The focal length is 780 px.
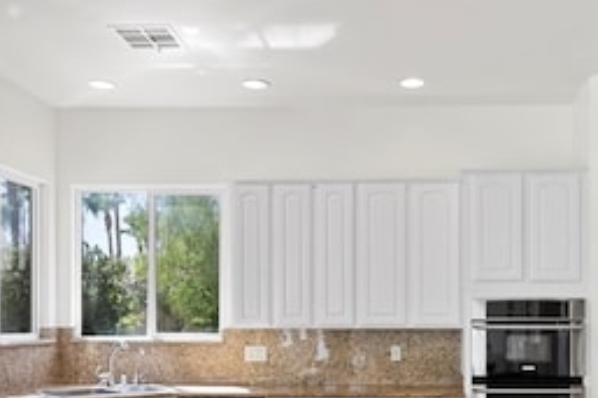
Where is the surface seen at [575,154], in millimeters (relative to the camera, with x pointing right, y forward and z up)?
(1994, 5497, 316)

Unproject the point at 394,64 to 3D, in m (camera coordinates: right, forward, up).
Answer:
(0.61, 4.96, 0.82)

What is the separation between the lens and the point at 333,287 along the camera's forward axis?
18.3 feet

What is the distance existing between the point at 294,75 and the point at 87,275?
233 cm

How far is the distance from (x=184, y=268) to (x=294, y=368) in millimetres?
1163

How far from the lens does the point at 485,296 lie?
507cm

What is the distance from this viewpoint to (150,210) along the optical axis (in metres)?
6.28

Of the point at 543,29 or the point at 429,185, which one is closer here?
the point at 543,29

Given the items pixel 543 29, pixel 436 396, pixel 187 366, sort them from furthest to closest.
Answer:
pixel 187 366 > pixel 436 396 > pixel 543 29

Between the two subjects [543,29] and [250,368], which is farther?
[250,368]

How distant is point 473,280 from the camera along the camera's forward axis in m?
5.11

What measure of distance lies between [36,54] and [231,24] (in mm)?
1331

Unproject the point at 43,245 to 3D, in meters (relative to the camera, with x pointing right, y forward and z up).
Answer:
(-1.89, 6.07, -0.38)

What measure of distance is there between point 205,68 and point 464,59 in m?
1.63

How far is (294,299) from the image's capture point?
5621 mm

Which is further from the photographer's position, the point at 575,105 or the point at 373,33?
the point at 575,105

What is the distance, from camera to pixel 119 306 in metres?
6.15

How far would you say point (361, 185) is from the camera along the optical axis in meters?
5.65

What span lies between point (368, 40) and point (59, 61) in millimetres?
1926

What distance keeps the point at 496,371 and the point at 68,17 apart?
10.7ft

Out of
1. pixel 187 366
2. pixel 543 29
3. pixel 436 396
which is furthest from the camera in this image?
pixel 187 366

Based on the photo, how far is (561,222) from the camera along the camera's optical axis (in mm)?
5065

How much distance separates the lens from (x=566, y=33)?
4.33 m
